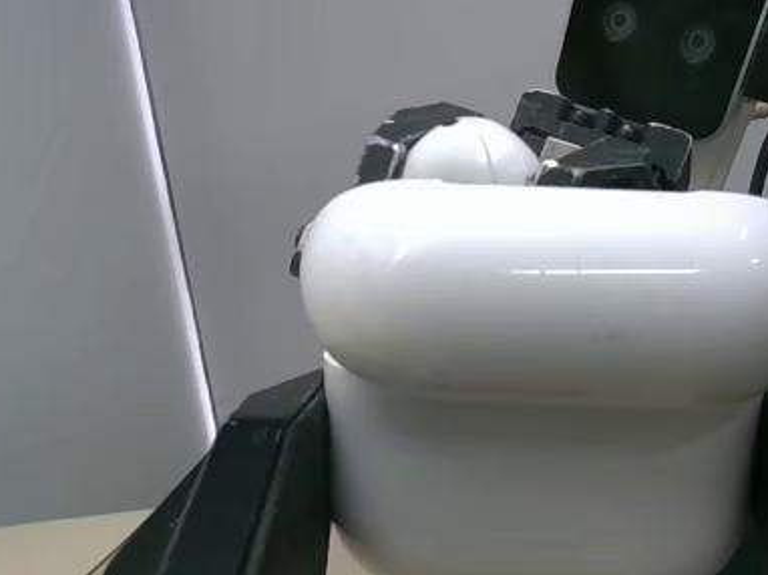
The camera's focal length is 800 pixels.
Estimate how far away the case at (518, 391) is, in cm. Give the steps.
Physical size ≈ 4.7 cm
Edge pixels: (324, 383), (760, 402)
Size in the image = √((760 - 324)² + (402 - 383)²) = 436 px
Distance = focal length · physical size / size in the image = 800 · 4.7 / 436 = 8.6 cm
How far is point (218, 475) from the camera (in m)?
0.073
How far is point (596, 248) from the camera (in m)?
0.073
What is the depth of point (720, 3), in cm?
16.3
